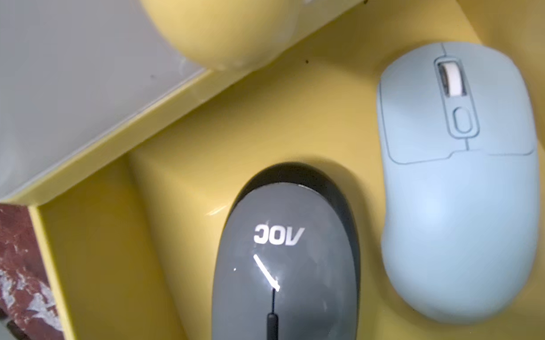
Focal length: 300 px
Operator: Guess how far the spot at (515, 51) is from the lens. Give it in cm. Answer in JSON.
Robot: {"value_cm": 11.6}
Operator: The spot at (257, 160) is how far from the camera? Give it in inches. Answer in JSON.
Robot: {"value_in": 6.3}
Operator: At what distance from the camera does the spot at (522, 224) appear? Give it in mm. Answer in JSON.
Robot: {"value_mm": 92}
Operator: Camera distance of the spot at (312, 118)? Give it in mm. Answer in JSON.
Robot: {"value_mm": 156}
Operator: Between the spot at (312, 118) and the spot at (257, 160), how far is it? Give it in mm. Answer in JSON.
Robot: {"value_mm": 35}
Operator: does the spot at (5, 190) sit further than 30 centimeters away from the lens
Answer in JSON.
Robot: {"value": false}
